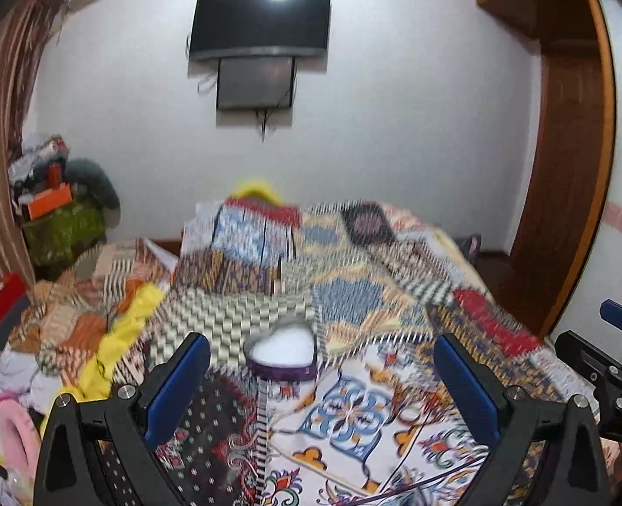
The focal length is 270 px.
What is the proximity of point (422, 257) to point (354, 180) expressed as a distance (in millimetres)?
928

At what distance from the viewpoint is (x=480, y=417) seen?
0.061 meters

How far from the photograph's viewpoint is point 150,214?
142.8 cm

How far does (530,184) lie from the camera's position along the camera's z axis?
155.7 cm

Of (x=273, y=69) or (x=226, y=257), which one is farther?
(x=273, y=69)

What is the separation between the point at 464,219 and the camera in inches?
68.84

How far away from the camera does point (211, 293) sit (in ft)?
1.592

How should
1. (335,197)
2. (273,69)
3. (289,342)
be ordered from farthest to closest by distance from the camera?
1. (335,197)
2. (273,69)
3. (289,342)

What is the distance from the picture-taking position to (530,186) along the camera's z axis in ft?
5.103

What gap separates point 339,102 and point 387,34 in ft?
1.831

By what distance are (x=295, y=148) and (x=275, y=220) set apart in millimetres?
772

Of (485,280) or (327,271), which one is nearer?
(327,271)

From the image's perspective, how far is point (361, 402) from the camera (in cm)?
24.2

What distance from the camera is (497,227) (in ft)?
5.985

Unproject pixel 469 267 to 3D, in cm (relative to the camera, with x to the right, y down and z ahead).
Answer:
(45.9, 3.9, 67.8)

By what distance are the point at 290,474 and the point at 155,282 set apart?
2.839 feet

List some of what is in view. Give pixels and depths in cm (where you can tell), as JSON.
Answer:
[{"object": "patchwork bedspread", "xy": [364, 284], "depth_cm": 48.4}, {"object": "orange box", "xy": [45, 201]}, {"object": "smaller dark screen", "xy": [256, 82], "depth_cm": 114.2}, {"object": "heart-shaped box", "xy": [283, 356], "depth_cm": 31.8}]

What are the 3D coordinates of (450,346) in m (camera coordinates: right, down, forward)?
(0.055, 0.037, 0.092)
